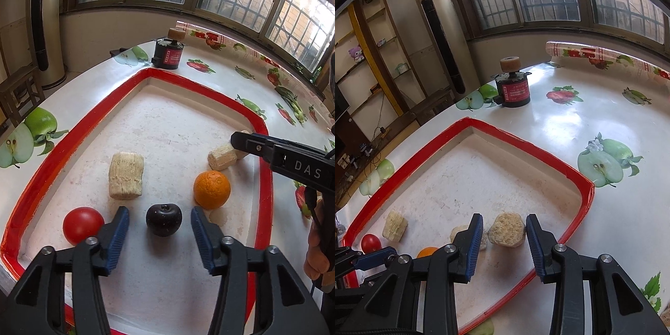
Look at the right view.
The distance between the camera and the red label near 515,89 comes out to 25.0 centimetres.
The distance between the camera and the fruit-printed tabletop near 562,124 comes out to 22.1 centimetres.
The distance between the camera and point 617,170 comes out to 15.2 centimetres.
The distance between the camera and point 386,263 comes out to 11.1 centimetres.
